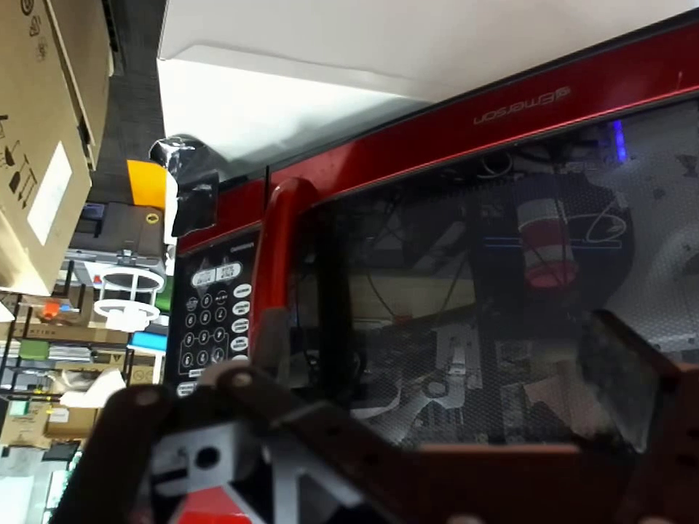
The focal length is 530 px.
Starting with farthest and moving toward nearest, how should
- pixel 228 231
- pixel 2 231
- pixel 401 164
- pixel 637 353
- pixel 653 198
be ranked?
pixel 2 231
pixel 228 231
pixel 401 164
pixel 653 198
pixel 637 353

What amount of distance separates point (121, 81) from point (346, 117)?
63.20 inches

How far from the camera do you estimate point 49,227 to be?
1181 mm

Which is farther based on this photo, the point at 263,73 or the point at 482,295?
the point at 263,73

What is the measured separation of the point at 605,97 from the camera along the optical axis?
0.269 metres

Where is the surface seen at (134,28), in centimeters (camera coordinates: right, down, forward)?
(-62.3, -67.6, 153.6)

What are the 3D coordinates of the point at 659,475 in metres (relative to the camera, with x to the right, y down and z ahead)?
(0.046, 0.032, 0.081)

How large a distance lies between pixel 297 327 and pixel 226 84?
170 mm

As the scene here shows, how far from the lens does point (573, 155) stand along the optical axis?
0.282 m

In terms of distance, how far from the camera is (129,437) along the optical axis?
94mm

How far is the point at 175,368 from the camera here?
35.4 cm

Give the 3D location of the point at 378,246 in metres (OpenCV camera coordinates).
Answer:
(0.018, -0.010, 0.333)

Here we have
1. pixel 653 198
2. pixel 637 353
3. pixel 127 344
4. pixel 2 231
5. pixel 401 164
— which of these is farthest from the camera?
pixel 127 344

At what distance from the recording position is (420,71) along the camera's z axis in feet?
1.248

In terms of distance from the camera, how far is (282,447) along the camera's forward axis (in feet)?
0.305

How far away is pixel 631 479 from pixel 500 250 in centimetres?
22.0

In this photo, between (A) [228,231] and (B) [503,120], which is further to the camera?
(A) [228,231]

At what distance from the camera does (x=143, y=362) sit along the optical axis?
3.029m

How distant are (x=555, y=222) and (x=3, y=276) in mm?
1247

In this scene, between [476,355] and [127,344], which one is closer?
[476,355]

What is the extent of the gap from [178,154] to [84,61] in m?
1.001

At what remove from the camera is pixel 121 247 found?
2307 millimetres

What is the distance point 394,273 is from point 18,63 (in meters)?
0.915
